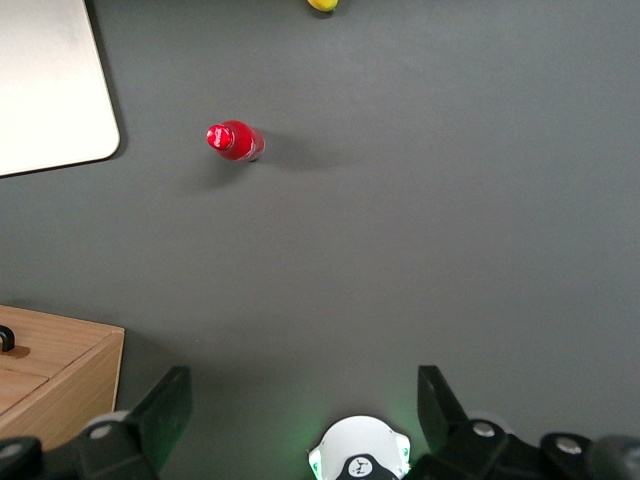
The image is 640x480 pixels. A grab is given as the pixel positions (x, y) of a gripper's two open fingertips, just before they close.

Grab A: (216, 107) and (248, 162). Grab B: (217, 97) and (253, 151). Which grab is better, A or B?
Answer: A

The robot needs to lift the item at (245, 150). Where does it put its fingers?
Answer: [[221, 116], [233, 162]]

